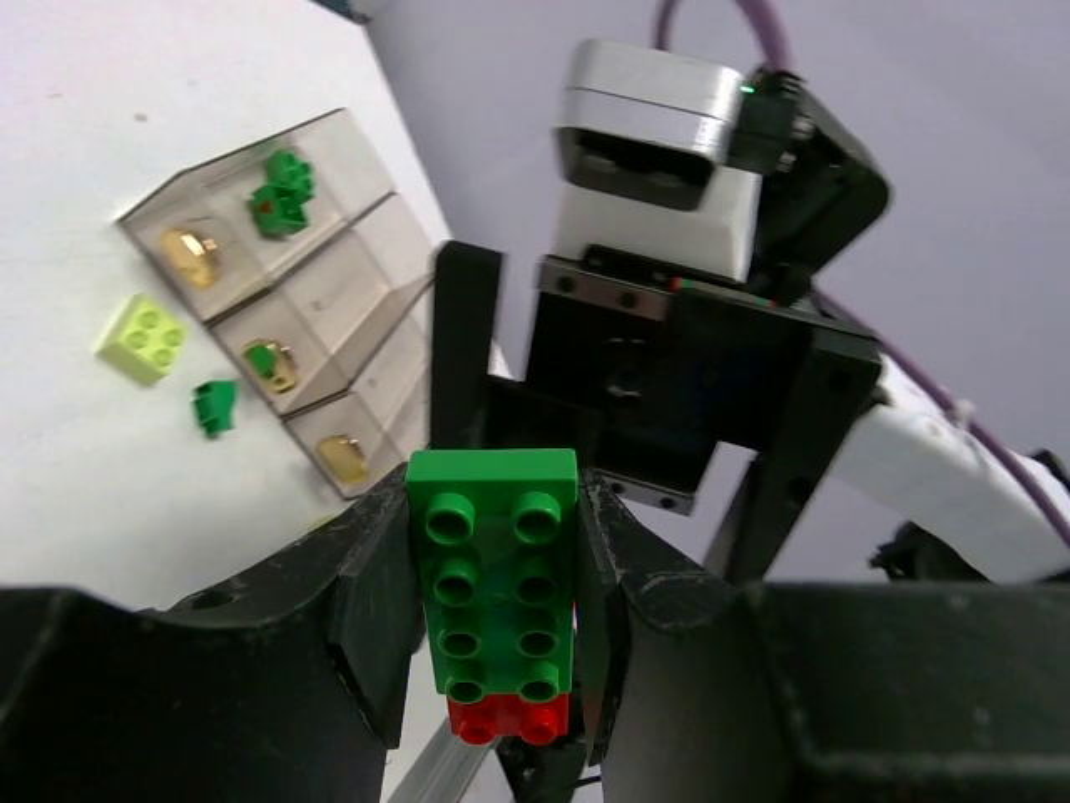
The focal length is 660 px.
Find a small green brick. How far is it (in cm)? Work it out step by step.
Location: (142, 342)
Opposite edges: (124, 371), (166, 311)
Apparent span = sqrt((166 - 124)^2 + (371 - 311)^2) = 73 px
Actual span ≈ 4.2 cm
Depth = focal length * actual span / apparent span = 660 * 4.2 / 73 = 38.0 cm
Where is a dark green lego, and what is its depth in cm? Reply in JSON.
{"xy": [492, 514], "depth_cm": 12.1}
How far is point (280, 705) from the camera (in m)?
0.06
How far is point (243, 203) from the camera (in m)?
0.49
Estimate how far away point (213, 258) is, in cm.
39.2
